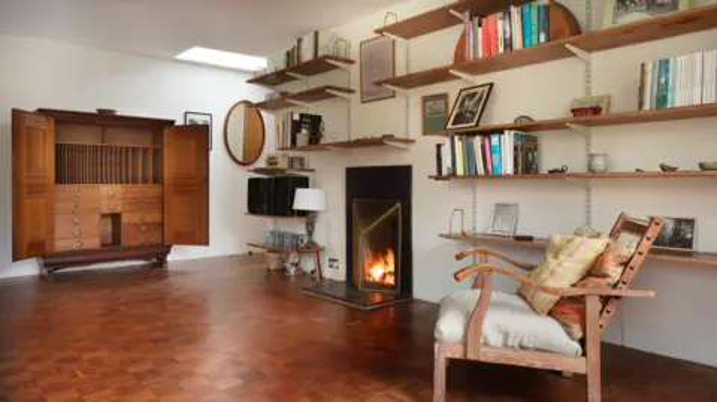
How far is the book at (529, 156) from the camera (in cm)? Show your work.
Edge pixels: (529, 134), (530, 173)
Real size ≈ 26.8 cm
Apparent size = √((530 − 529)² + (173 − 134)²) = 39 px
Focal length ≈ 510 px
Distance = focal length × real size ÷ apparent size = 510 × 26.8 ÷ 39 = 350.5 cm
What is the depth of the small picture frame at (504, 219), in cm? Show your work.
Edge pixels: (503, 202), (503, 235)
Real size ≈ 24.2 cm
Apparent size = 235 − 202 = 33 px
Distance = focal length × real size ÷ apparent size = 510 × 24.2 ÷ 33 = 374.0 cm
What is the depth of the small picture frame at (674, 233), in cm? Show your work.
Edge pixels: (653, 243), (694, 243)
Real size ≈ 23.5 cm
Apparent size = 694 − 653 = 41 px
Distance = focal length × real size ÷ apparent size = 510 × 23.5 ÷ 41 = 292.3 cm
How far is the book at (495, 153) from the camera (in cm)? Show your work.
Edge pixels: (495, 133), (497, 174)
Real size ≈ 28.2 cm
Apparent size = √((497 − 495)² + (174 − 133)²) = 41 px
Distance = focal length × real size ÷ apparent size = 510 × 28.2 ÷ 41 = 350.8 cm
